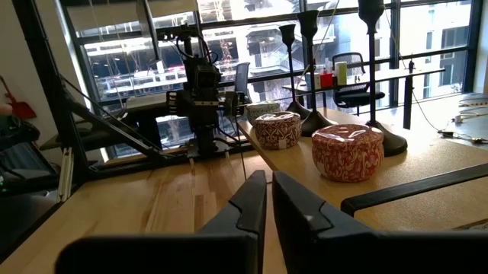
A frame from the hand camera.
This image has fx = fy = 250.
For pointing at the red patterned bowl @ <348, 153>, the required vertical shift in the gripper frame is down.
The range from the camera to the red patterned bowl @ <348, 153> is 21.0 centimeters.
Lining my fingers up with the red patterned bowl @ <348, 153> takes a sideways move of 7.3 centimeters to the right.
